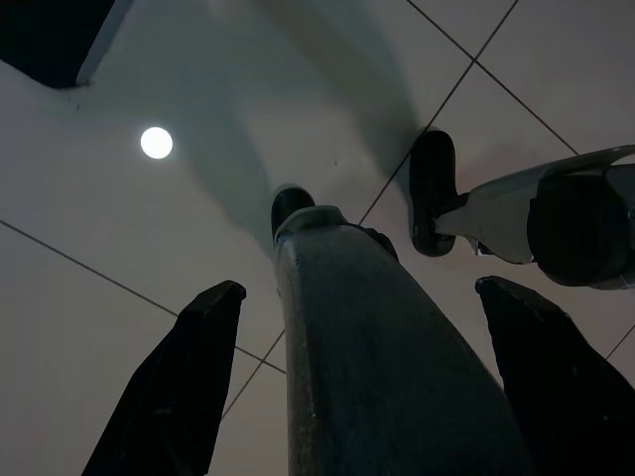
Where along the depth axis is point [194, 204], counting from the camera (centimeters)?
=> 57.2 cm
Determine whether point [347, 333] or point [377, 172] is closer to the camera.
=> Point [347, 333]
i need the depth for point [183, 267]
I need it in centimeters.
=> 58.7 cm
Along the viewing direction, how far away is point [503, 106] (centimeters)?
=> 61.6 cm
